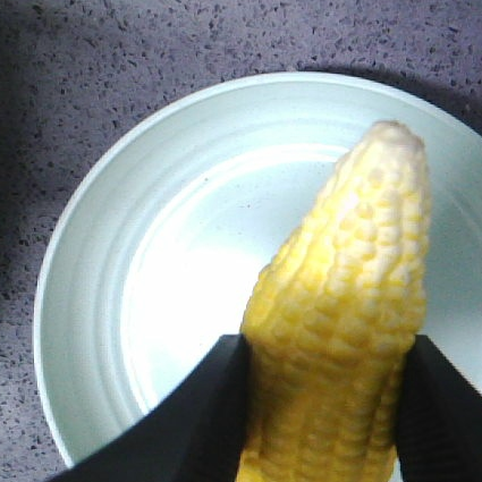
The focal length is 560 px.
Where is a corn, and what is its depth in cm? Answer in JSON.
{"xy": [335, 315], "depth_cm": 10.8}
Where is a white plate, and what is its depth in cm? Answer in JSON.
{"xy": [166, 234], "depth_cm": 22.1}
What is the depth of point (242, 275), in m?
0.222
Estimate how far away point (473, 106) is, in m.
0.215
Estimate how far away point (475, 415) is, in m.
0.085
